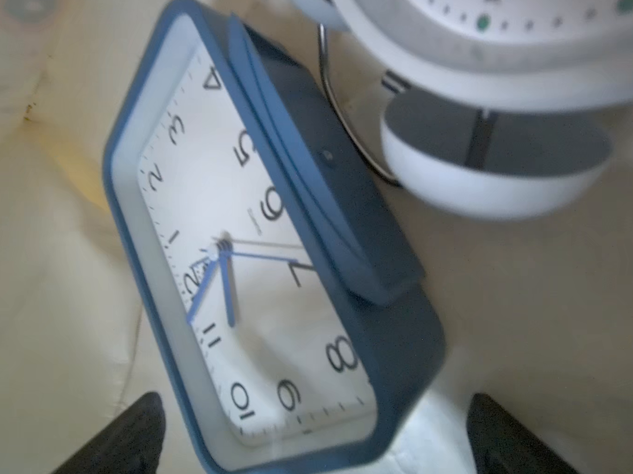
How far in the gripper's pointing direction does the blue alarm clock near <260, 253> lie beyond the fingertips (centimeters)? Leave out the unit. 3.4
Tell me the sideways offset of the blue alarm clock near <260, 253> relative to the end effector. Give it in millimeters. left: 21
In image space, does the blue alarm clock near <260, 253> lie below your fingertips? no
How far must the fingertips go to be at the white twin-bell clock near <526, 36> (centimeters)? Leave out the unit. 9.9
